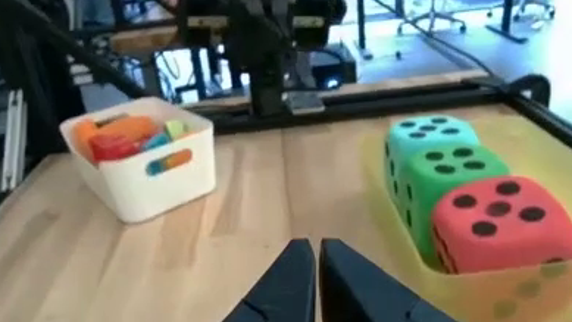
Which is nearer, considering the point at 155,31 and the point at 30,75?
the point at 30,75

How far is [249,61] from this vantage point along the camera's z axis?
706mm

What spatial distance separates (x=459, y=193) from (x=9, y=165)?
599mm

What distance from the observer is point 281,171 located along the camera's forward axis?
620 millimetres

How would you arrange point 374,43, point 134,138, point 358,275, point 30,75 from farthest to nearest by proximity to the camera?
point 374,43
point 30,75
point 134,138
point 358,275

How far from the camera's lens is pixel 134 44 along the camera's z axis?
1686mm

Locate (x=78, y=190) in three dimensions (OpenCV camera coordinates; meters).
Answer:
(-0.274, 0.039, 0.626)

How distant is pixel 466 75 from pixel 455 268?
2.014ft

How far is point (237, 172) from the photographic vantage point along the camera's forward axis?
24.75 inches

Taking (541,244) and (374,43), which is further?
(374,43)

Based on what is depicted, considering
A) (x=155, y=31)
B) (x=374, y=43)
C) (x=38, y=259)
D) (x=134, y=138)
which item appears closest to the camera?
(x=38, y=259)

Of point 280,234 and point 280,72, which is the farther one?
point 280,72

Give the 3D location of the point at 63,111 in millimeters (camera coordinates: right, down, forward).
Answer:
(-368, -83, 790)

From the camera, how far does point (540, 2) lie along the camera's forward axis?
172.43 inches

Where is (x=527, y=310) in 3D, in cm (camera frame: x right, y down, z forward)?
(16.6, 10.4, 32.7)

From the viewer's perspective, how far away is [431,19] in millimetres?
4453

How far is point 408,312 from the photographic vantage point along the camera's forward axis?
0.07 m

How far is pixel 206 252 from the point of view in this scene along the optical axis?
471mm

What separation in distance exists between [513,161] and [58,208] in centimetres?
54.1

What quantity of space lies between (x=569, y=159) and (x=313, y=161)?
0.29 metres

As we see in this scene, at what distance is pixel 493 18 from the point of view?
4.53 metres

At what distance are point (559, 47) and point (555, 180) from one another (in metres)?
4.07

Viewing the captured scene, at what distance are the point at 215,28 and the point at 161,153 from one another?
6.38 inches
